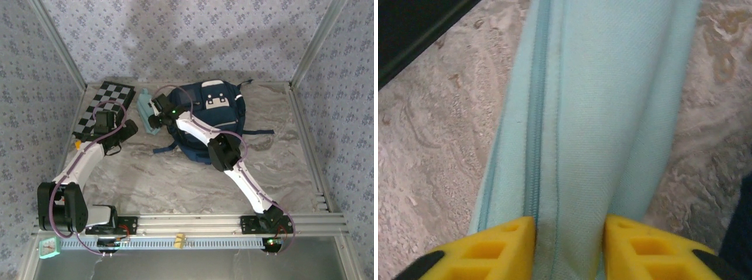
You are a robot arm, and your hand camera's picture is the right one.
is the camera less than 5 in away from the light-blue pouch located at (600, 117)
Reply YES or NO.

YES

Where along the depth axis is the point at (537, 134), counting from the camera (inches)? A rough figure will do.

4

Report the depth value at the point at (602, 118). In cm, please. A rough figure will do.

8

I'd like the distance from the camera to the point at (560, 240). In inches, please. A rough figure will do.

3

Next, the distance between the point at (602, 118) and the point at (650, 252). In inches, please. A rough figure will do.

2

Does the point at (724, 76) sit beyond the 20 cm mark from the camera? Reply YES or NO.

NO

